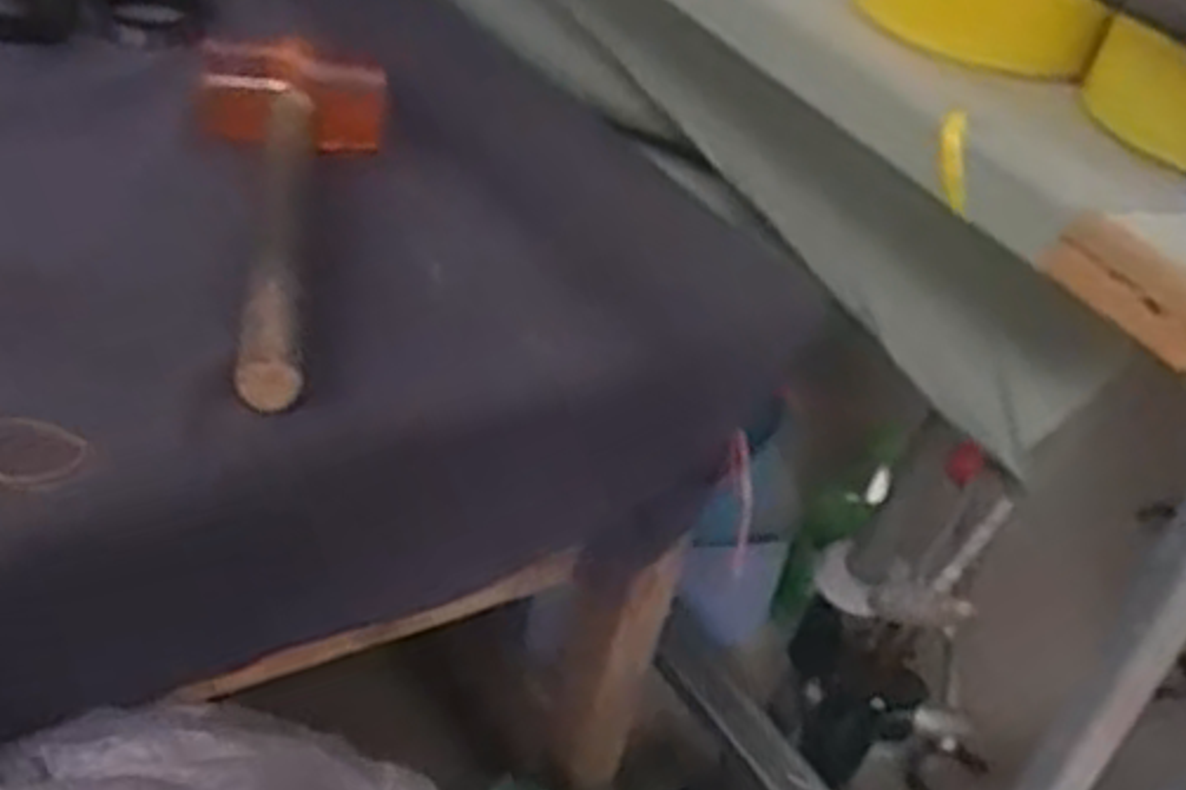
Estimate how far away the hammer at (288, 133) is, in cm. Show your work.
Edges: (286, 38), (286, 413)
Real span parallel to the image plane ~ 19.4 cm
Span in the image = 413 - 38 = 375 px
Focal length ~ 1430 px
Depth = focal length * real span / span in the image = 1430 * 19.4 / 375 = 74.0 cm
